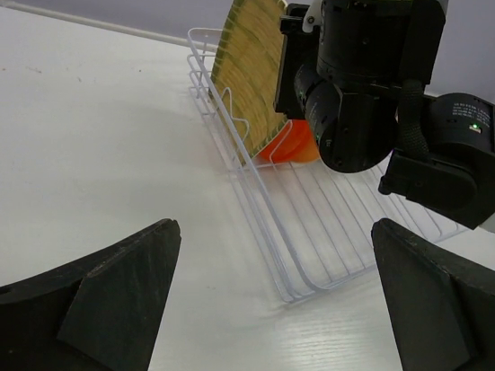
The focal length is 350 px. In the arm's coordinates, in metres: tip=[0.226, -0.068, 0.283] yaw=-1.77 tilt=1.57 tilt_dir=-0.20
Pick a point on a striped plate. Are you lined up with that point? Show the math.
Striped plate: at (251, 64)
Spot straight below the gripper: (188, 363)
Error right in the picture ≈ 0.003 m
Error up in the picture ≈ 0.311 m
Picture right, in the arm's axes = (cos(yaw), sin(yaw)) = (cos(-1.77), sin(-1.77)) = (-0.198, -0.980)
Picture up, in the arm's axes = (-sin(yaw), cos(yaw)) = (0.980, -0.198)
Move = error right × picture right + error up × picture up = 0.003 × (-0.198, -0.980) + 0.311 × (0.980, -0.198) = (0.304, -0.065) m
New position = tip + move = (0.226, -0.068) + (0.304, -0.065) = (0.530, -0.133) m
Length of the move = √(0.304² + (-0.065)²) = 0.311 m
Lined up (within 0.02 m)? 0.311 ≥ 0.02, so no
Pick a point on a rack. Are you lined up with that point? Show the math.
Rack: at (305, 225)
Spot straight below the gripper: (188, 363)
Error right in the picture ≈ 0.134 m
Error up in the picture ≈ 0.192 m
Picture right, in the arm's axes = (cos(yaw), sin(yaw)) = (cos(-1.77), sin(-1.77)) = (-0.198, -0.980)
Picture up, in the arm's axes = (-sin(yaw), cos(yaw)) = (0.980, -0.198)
Move = error right × picture right + error up × picture up = 0.134 × (-0.198, -0.980) + 0.192 × (0.980, -0.198) = (0.162, -0.169) m
New position = tip + move = (0.226, -0.068) + (0.162, -0.169) = (0.388, -0.237) m
Length of the move = √(0.162² + (-0.169)²) = 0.234 m
Lined up (within 0.02 m)? 0.234 ≥ 0.02, so no
